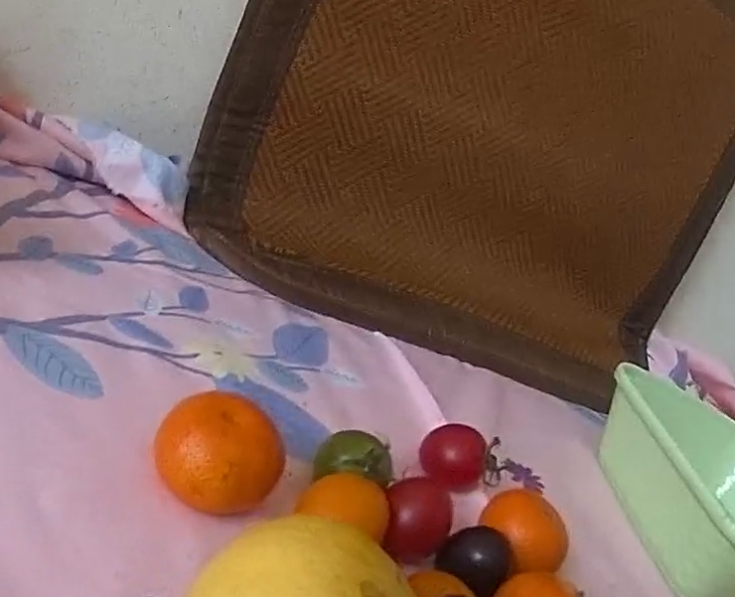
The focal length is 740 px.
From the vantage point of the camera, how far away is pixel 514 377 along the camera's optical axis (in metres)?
0.485

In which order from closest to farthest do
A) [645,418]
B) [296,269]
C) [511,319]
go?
[645,418] → [296,269] → [511,319]

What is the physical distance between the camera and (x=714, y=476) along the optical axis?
48.8cm

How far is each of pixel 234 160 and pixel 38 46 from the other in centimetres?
14.3

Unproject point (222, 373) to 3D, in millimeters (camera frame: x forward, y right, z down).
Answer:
(300, -59, 30)

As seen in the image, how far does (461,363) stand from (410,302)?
0.050 meters

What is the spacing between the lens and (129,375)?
26.6cm

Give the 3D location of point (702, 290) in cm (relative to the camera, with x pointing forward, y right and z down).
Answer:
(63.5, 30.8, -1.8)

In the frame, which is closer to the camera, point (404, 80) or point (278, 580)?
point (278, 580)

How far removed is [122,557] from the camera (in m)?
0.193

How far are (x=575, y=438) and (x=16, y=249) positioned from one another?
0.333 m

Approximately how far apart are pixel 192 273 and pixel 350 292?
0.100 metres

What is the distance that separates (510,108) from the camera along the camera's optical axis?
1.561ft

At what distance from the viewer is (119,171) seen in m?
0.409

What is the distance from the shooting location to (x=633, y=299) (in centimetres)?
58.0

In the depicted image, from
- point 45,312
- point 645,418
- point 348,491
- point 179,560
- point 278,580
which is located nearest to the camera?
point 278,580

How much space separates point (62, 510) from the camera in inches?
7.68

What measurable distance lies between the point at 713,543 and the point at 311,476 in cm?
20.2

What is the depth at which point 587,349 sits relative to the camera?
559 millimetres

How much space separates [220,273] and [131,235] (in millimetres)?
51

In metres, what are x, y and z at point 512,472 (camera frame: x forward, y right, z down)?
(0.355, 0.072, 0.084)

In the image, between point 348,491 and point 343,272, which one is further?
point 343,272

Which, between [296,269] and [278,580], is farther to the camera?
[296,269]
